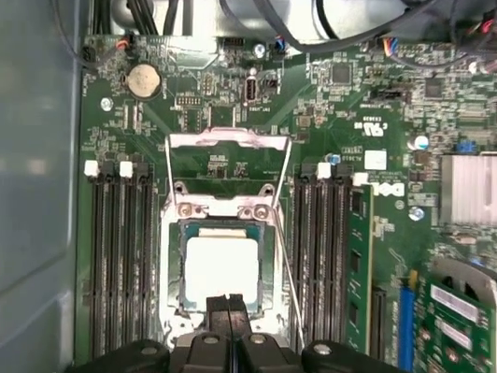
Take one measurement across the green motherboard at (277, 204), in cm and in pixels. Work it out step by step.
Actual size ≈ 22.6 cm
Edge pixels: (78, 199), (442, 209)
Size in pixels = √((442 − 78)² + (209 − 199)²) = 364 px
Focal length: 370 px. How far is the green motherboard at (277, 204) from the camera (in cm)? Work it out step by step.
Distance from the camera = focal length × actual size / size in pixels = 370 × 22.6 / 364 = 23.0 cm
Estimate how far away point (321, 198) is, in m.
0.225
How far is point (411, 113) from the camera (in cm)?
23.0
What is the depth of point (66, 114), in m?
0.216
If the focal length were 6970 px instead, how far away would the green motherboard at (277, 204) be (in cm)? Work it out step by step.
Distance from the camera = focal length × actual size / size in pixels = 6970 × 22.6 / 364 = 432.8 cm
